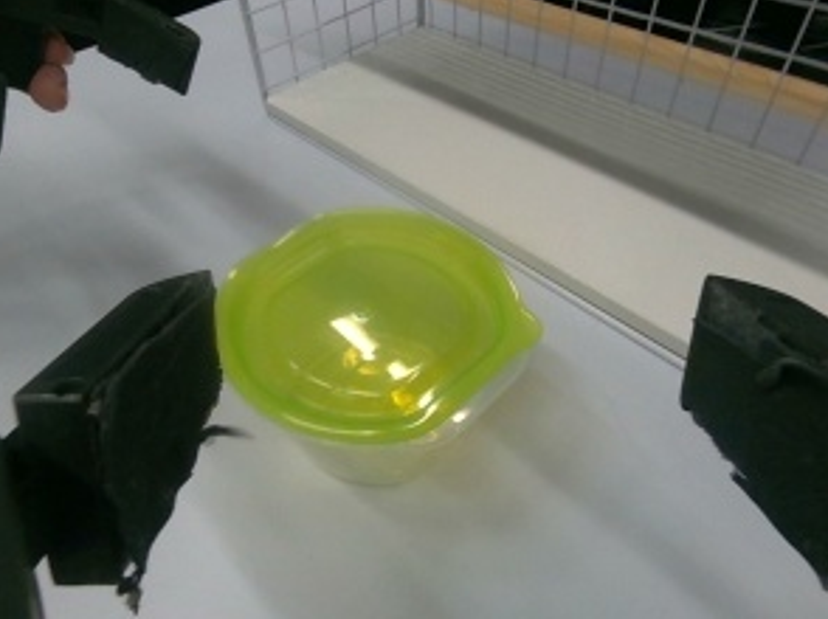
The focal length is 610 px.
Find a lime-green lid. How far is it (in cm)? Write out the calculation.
Location: (375, 322)
Edge pixels: (249, 401), (486, 250)
Apparent size = √((486 - 249)² + (401 - 250)²) = 281 px
Actual size ≈ 10.0 cm
Depth = focal length × actual size / apparent size = 610 × 10.0 / 281 = 21.7 cm
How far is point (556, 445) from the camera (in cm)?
23.8
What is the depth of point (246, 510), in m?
0.227
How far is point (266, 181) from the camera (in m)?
0.373
